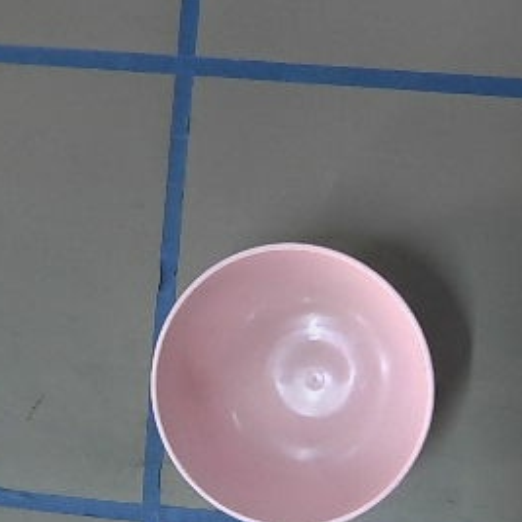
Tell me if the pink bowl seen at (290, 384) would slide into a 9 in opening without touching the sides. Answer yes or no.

Yes

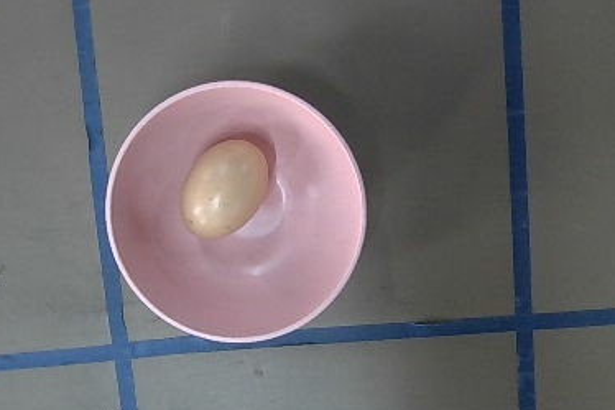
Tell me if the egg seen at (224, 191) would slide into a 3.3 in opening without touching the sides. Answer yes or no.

Yes

